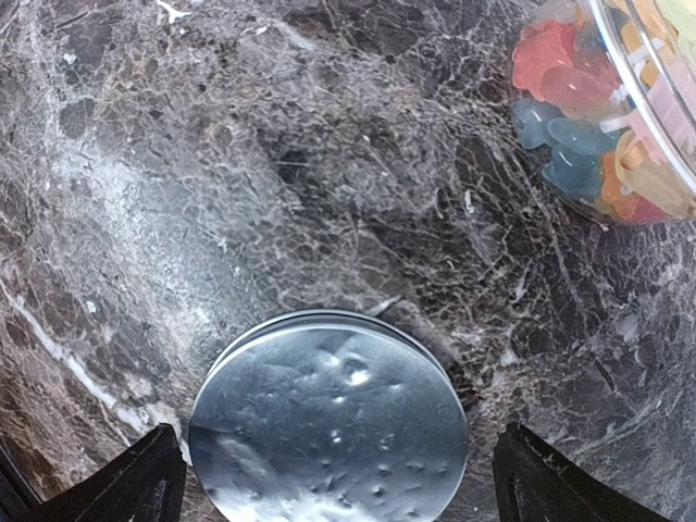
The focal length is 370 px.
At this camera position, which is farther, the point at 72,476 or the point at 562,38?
the point at 72,476

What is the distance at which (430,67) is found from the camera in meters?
0.10

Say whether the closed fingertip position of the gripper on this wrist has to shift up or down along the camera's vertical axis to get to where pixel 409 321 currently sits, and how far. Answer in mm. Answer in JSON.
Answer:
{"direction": "up", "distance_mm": 35}

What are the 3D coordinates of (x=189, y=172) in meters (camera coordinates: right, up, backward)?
(-0.045, 0.027, -0.104)

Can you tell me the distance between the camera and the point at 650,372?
105mm

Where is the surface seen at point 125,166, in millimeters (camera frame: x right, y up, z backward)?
(-68, 30, -104)

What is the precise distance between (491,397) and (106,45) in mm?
181

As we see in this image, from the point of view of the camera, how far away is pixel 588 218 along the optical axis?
104 millimetres

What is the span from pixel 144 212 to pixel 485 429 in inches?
5.05

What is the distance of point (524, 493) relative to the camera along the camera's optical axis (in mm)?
77

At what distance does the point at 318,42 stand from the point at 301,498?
5.47 inches

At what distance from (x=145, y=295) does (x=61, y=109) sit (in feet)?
0.26

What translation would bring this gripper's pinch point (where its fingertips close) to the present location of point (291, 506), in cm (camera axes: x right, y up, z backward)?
(-1.4, -2.2, -0.2)

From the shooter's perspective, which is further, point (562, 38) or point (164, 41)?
point (164, 41)

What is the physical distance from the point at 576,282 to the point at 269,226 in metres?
0.10

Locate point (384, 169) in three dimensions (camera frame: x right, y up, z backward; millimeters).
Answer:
(13, 26, -104)

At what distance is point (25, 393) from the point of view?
0.351 ft

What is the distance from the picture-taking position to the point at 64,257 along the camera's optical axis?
0.346ft

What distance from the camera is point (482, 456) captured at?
106mm

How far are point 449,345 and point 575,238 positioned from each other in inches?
2.14

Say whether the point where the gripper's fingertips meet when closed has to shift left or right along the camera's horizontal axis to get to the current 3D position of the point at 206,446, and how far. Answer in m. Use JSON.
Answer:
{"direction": "left", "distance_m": 0.038}

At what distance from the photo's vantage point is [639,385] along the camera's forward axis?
10.5cm

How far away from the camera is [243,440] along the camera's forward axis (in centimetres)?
9.4

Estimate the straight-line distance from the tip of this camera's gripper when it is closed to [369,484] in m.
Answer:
0.01
